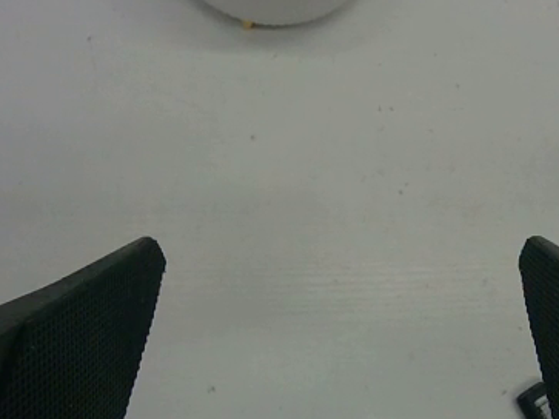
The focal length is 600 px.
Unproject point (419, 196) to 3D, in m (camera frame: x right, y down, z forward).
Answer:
(0.092, -0.009, 0.385)

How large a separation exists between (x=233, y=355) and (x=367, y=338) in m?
0.079

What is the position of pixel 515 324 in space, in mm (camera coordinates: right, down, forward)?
(149, 73, 367)

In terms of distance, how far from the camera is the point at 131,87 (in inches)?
15.60

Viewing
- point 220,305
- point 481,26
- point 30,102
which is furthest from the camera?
point 481,26

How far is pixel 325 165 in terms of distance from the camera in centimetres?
38.8

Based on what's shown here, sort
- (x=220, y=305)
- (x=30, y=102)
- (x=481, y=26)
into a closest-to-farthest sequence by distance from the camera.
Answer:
1. (x=220, y=305)
2. (x=30, y=102)
3. (x=481, y=26)

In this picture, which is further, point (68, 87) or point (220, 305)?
point (68, 87)

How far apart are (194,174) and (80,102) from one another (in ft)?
0.279

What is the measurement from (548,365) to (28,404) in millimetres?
98

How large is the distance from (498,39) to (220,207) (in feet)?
0.763

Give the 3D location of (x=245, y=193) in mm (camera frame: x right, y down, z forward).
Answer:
(-20, -10, 382)

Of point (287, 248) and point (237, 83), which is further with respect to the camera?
point (237, 83)

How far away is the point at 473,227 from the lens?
381mm

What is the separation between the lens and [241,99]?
1.302 ft

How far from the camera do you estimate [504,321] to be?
1.204 ft

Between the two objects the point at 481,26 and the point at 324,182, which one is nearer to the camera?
the point at 324,182

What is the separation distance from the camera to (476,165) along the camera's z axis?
1.286 ft

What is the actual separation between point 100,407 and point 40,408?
0.023 m

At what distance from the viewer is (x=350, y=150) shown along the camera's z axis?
0.391m

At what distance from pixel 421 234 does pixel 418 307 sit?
0.046 metres

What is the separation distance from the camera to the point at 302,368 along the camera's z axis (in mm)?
358

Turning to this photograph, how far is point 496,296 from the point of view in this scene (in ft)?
1.217
